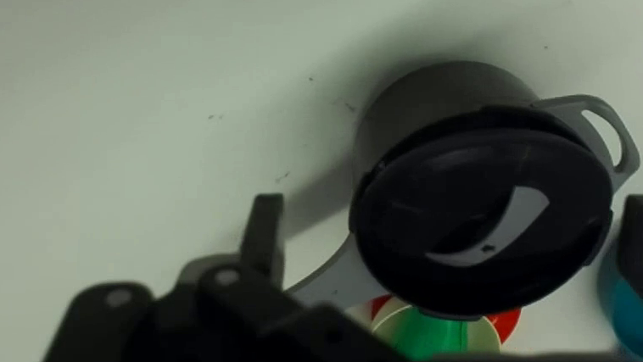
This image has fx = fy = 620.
For this photo, is point (98,328) or the black pot at (444,94) closer to the camera?
point (98,328)

Depth estimate for point (22,36), please. Round it.
32 centimetres

If you measured from the camera, how much farther would point (9,139) be than point (433,105)? Round it.
6 centimetres

distance camera point (469,156)
Round it.
26 centimetres

In terms of distance to the camera, which is greater: the lid at (426,197) or point (228,269)?
the lid at (426,197)

How far off is point (516,189) from whoever took this picture? Round it.
26 centimetres

How far would I have to move to get from the lid at (426,197) to the black pot at (444,94) in a straight line? Round it.
5 centimetres

